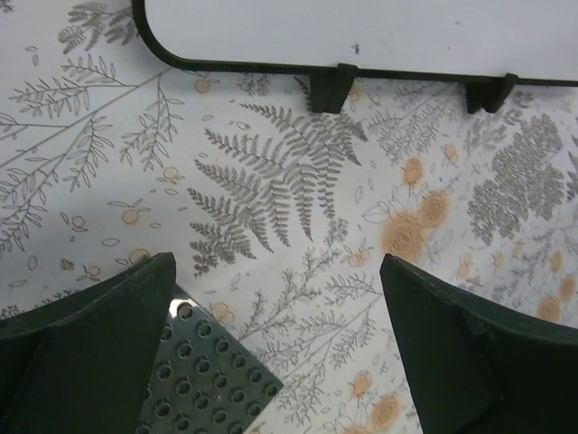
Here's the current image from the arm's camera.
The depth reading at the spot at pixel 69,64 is 185 millimetres.
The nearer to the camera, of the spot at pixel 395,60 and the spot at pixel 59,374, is the spot at pixel 59,374.
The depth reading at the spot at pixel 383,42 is 214 millimetres.
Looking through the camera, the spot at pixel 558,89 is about 352 millimetres away.
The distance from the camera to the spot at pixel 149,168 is 204 millimetres.
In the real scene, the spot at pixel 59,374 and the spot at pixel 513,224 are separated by 379 millimetres, point to point.
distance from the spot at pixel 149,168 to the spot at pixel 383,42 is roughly 159 millimetres
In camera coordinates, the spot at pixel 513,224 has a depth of 338 millimetres.
